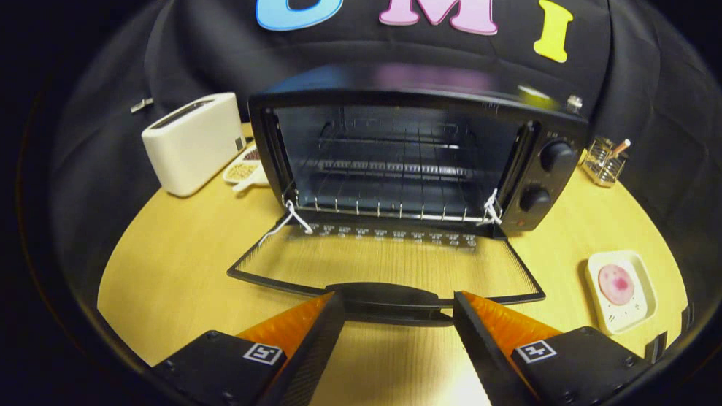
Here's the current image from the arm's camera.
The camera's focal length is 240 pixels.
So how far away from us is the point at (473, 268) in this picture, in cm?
Somewhere near 25.4 cm.
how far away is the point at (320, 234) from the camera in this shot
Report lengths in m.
The depth is 0.310 m.
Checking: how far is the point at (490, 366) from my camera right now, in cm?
Estimated at 6.2 cm.
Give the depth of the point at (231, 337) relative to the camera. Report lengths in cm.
About 7.5 cm from the camera.
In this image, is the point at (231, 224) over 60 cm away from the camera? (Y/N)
N
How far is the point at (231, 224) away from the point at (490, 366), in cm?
Approximately 37.9 cm.
